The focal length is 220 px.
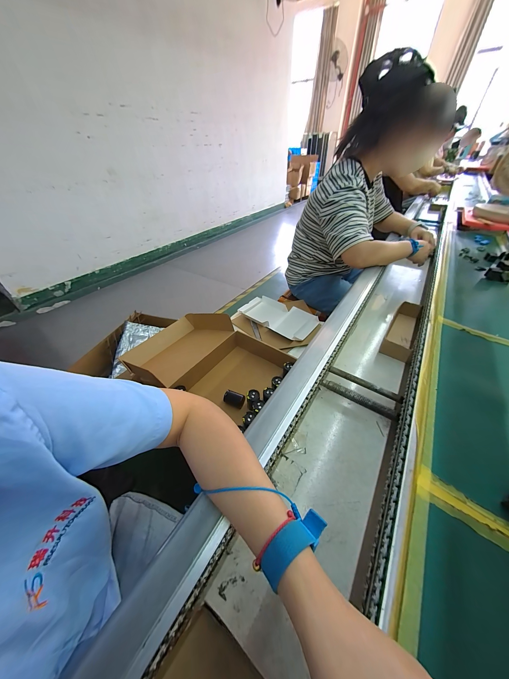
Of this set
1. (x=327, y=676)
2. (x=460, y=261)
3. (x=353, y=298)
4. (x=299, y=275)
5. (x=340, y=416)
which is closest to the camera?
(x=327, y=676)

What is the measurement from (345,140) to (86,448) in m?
1.087

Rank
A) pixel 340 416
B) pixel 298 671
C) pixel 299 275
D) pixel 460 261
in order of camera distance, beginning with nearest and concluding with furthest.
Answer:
pixel 298 671 → pixel 340 416 → pixel 460 261 → pixel 299 275

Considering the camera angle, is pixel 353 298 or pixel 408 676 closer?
pixel 408 676

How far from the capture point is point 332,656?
129mm

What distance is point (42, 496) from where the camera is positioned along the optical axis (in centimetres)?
16.8

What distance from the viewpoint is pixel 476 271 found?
2.289ft

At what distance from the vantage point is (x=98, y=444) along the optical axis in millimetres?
198

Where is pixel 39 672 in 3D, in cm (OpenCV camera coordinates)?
(-15.2, 23.5, 15.7)

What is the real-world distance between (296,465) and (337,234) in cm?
71.7

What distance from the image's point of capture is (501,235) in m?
0.921

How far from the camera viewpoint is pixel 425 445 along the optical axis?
287mm

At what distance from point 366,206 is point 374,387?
2.084 ft

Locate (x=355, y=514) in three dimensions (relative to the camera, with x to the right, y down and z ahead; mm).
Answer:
(151, 262, 331)

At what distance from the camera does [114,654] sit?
0.580 feet

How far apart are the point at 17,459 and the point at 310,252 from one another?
39.90 inches

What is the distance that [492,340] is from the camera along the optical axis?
17.88 inches

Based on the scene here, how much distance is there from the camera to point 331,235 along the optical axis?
2.550 ft

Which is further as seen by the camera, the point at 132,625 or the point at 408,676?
the point at 132,625

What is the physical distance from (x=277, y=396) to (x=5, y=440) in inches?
11.40

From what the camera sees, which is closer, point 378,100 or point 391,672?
point 391,672

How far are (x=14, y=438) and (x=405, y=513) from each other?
0.357 meters

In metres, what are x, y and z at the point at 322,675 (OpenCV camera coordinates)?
(0.039, 0.191, 0.127)
